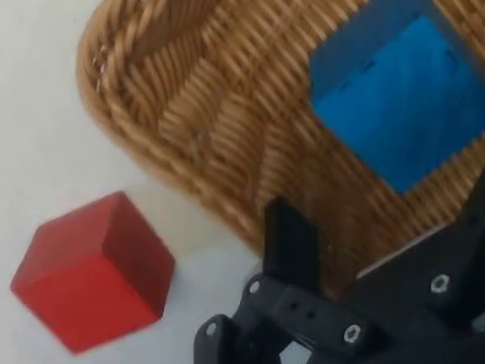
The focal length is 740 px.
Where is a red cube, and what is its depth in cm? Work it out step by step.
Pixel: (93, 271)
Opposite edges: (40, 319), (153, 231)
Span in pixels = sqrt((153 - 40)^2 + (319 - 231)^2) = 143 px
True span: about 6.6 cm
Distance from the camera = focal length * true span / span in pixels = 740 * 6.6 / 143 = 34.2 cm
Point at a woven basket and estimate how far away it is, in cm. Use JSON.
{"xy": [196, 115], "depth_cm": 29.3}
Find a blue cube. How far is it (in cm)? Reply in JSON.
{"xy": [408, 86], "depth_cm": 25.2}
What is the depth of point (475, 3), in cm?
29.6
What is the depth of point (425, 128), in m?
0.262
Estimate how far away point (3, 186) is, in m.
0.356
